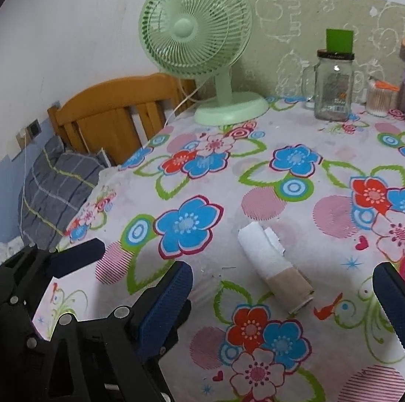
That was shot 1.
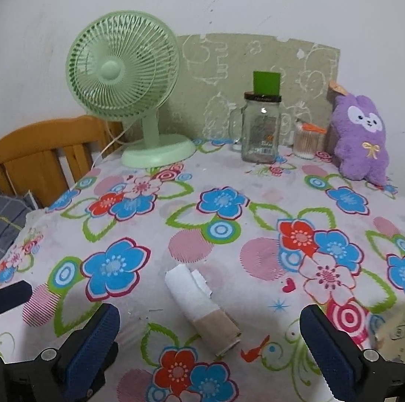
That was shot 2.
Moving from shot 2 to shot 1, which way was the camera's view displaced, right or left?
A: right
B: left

B

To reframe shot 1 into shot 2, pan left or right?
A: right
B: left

A

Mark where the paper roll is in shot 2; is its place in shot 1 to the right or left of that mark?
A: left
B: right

B

